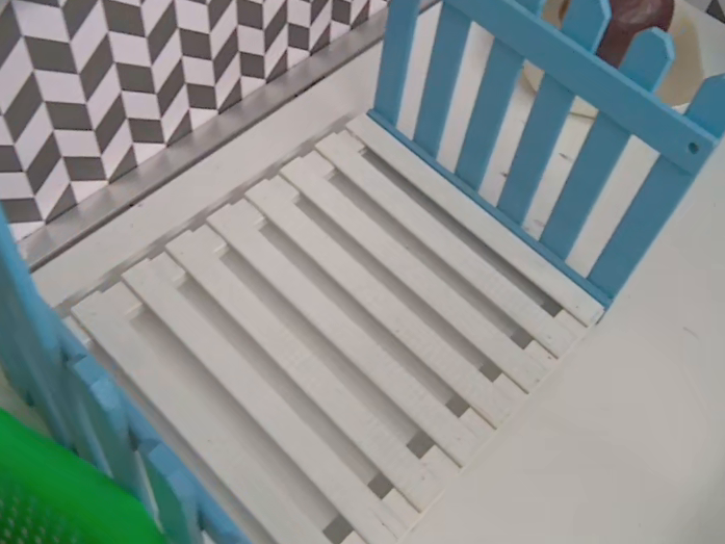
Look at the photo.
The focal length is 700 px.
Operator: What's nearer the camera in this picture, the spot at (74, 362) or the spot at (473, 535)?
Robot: The spot at (74, 362)
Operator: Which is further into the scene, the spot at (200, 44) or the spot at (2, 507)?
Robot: The spot at (200, 44)
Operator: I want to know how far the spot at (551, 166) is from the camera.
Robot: 52.2 centimetres
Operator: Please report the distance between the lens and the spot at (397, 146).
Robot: 49.8 centimetres
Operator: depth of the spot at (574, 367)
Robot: 43.4 centimetres
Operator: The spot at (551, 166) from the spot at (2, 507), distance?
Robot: 41.1 centimetres
